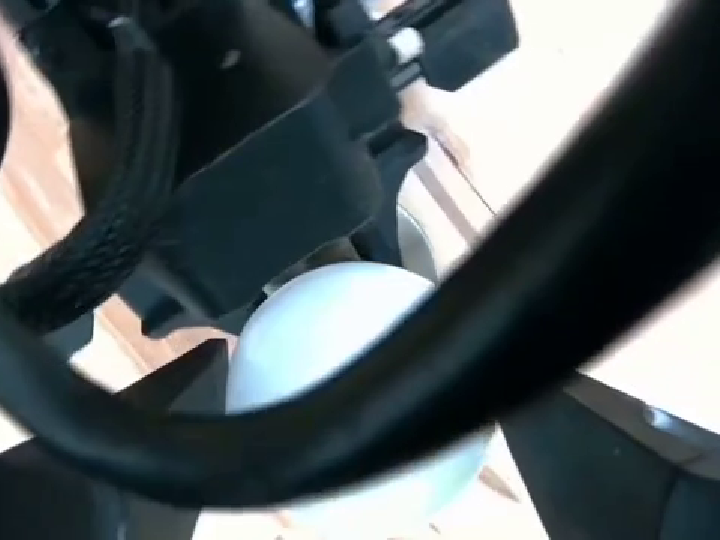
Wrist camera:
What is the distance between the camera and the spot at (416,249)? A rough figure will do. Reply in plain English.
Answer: 0.23 metres, roughly.
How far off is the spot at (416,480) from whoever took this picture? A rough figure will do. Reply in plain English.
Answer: The spot at (416,480) sits about 0.10 metres away.
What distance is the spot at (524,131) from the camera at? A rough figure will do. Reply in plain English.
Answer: The camera is 0.23 metres from the spot at (524,131).
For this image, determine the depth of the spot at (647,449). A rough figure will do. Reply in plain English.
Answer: It's roughly 0.07 metres from the lens.
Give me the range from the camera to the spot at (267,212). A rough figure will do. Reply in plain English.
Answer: It's about 0.09 metres away.
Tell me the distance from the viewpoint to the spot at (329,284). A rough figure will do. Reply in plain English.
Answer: 0.10 metres from the camera.
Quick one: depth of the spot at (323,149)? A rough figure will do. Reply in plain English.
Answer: Roughly 0.08 metres from the viewpoint.
